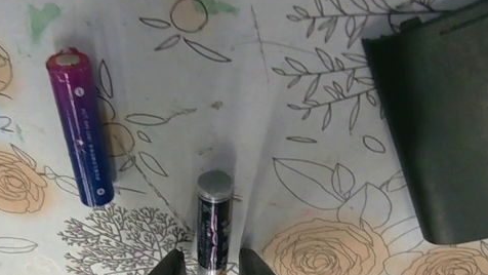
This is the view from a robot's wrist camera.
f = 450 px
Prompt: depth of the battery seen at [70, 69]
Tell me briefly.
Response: I'd say 10.3 cm.

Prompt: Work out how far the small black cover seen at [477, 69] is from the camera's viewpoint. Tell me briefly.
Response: Approximately 9.5 cm.

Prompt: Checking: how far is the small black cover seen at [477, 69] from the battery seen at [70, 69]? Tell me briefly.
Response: That's roughly 9.1 cm.

